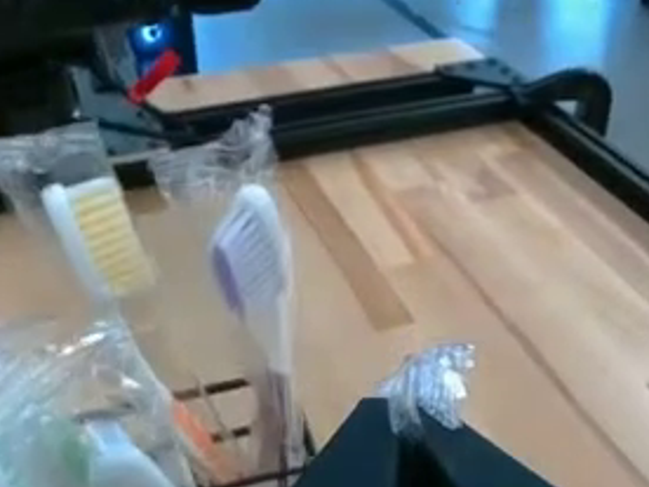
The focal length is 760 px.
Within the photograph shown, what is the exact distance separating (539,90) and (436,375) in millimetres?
532

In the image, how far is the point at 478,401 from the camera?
37.0 cm

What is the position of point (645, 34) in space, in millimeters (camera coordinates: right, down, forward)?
(1195, -774, 2905)

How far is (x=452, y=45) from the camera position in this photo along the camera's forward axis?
730 millimetres

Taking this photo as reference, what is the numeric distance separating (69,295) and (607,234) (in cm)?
33.1

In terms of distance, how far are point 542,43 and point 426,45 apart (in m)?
2.27

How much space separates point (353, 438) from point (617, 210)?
0.46 m

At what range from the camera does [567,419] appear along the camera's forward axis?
1.176 feet

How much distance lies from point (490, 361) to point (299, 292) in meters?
0.12

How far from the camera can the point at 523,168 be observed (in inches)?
21.90

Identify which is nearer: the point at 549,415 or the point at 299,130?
the point at 549,415

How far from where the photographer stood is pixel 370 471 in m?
0.08

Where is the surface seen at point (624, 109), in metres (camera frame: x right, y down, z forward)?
(0.924, -0.410, 2.392)

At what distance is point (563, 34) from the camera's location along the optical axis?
2911 millimetres

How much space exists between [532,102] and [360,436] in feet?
1.80

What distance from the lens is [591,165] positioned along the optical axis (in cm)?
54.4

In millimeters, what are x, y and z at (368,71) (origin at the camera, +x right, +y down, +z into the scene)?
(38, -148, 685)

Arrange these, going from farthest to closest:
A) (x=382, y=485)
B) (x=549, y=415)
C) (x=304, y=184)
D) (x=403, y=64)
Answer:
(x=403, y=64)
(x=304, y=184)
(x=549, y=415)
(x=382, y=485)

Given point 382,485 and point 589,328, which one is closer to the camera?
point 382,485

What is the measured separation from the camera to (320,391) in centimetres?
37.8

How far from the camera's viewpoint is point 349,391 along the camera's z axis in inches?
14.85

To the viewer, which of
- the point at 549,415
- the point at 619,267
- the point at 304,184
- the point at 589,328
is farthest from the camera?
the point at 304,184
